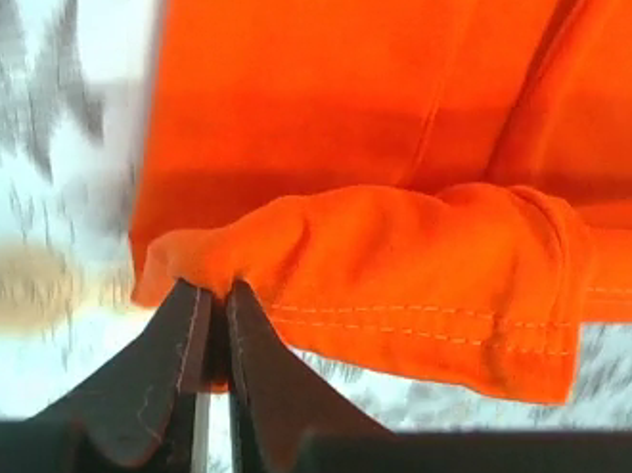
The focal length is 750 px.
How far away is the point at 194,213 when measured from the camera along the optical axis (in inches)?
9.18

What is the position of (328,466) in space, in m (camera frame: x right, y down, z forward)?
(0.000, 0.010, 0.033)

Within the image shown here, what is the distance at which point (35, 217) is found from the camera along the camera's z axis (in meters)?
0.23

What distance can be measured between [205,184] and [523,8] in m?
0.11

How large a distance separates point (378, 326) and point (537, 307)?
33mm

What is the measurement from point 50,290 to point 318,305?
13.0cm

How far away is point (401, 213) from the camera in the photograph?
15.2 centimetres

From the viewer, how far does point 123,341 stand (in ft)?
0.87

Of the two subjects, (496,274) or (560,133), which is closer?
(496,274)

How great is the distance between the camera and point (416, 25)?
0.23 metres

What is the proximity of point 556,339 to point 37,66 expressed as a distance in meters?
0.15

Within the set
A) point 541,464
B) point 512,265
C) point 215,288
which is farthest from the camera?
point 512,265

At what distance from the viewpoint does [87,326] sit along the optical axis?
10.11 inches

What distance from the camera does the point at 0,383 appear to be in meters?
0.26

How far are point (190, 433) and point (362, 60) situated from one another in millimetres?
169

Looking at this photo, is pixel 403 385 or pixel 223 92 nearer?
pixel 223 92

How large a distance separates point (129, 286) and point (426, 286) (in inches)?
5.15

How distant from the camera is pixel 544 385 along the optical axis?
6.69 inches

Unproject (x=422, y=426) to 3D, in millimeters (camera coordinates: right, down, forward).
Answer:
(48, 87, 357)

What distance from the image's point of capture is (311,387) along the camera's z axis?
0.298 feet

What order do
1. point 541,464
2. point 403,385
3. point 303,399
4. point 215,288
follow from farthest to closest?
point 403,385
point 215,288
point 303,399
point 541,464

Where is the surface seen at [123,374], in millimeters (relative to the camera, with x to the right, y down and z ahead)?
(-24, 17, 92)

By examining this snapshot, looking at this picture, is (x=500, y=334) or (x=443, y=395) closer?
(x=500, y=334)
